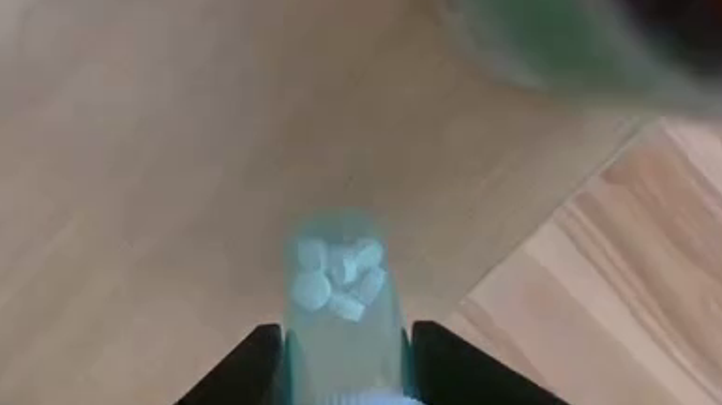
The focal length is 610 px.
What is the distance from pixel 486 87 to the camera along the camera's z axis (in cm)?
13.2

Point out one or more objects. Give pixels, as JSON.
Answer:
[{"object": "small clear pill bottle", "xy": [344, 377]}]

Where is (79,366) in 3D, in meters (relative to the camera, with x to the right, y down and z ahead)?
(-0.073, 0.043, 0.148)

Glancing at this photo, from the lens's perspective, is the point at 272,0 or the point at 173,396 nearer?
the point at 272,0

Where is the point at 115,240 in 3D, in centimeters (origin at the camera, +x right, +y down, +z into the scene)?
(-5.9, 0.9, 14.0)

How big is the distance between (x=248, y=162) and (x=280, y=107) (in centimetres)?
1.4

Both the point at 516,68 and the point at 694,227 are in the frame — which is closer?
the point at 516,68

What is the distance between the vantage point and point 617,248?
28.9 centimetres

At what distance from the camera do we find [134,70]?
13.1 cm

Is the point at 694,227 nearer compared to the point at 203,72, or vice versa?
the point at 203,72

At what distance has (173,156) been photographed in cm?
13.6

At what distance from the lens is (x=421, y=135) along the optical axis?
0.134 m

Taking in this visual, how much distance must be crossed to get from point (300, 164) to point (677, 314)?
0.233 metres

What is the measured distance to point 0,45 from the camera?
130 millimetres

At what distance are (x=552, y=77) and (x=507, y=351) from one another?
0.650ft

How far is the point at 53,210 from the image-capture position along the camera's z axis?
0.139 metres

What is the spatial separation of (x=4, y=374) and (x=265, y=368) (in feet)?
0.353

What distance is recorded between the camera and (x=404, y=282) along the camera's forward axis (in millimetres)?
142
